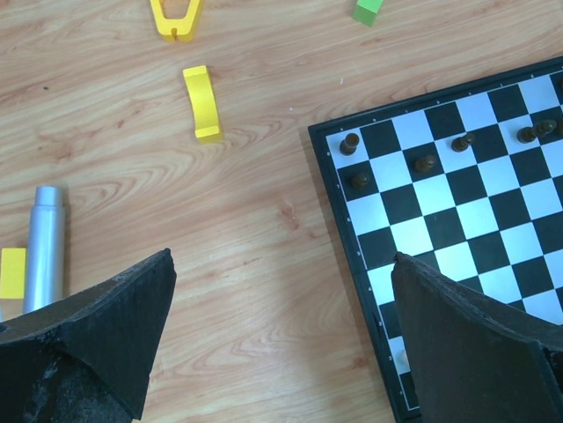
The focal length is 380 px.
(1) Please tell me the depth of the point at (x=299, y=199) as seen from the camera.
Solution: The range from the camera to the point at (x=299, y=199) is 0.409 meters.
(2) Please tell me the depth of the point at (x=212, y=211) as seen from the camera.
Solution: The range from the camera to the point at (x=212, y=211) is 0.409 meters.
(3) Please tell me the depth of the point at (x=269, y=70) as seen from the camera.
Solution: The range from the camera to the point at (x=269, y=70) is 0.423 meters.
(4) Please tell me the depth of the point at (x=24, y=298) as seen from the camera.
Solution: The range from the camera to the point at (x=24, y=298) is 0.374 meters.
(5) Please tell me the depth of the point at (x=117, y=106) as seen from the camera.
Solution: The range from the camera to the point at (x=117, y=106) is 0.420 meters.
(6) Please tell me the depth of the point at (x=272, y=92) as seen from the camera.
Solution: The range from the camera to the point at (x=272, y=92) is 0.421 meters.
